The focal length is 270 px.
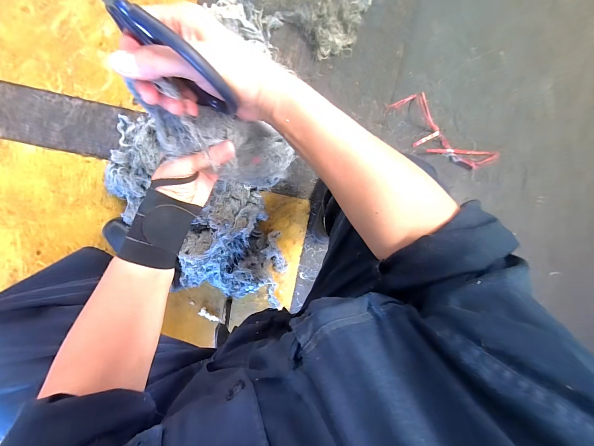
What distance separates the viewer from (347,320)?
229mm

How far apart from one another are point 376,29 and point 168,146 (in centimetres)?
75.2

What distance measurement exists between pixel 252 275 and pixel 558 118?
1012mm

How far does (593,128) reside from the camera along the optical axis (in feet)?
2.552

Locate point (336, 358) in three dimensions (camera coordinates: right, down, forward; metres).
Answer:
(0.030, 0.102, 0.199)

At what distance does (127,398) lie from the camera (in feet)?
0.823

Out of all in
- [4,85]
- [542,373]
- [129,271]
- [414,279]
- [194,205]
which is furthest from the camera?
[4,85]

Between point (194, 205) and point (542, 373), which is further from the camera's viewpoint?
point (194, 205)

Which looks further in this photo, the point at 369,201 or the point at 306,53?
the point at 306,53

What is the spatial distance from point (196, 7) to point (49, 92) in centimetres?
78.7

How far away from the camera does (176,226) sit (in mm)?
307

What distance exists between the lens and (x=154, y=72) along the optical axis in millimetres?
192

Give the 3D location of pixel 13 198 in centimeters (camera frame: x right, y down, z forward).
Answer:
(-79.2, -6.8, 74.1)

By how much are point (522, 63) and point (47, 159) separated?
4.582ft

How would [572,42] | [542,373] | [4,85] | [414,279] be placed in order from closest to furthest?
1. [542,373]
2. [414,279]
3. [4,85]
4. [572,42]

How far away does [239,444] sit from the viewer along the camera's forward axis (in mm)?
211

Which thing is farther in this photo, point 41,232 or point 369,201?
point 41,232

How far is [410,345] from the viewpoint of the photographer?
0.666 feet

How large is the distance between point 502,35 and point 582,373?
1.014 meters

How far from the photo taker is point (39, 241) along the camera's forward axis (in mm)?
758

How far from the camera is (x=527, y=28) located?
804 mm

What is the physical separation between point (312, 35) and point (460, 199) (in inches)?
24.83

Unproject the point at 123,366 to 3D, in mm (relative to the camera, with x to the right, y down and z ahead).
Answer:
(-168, 140, 258)
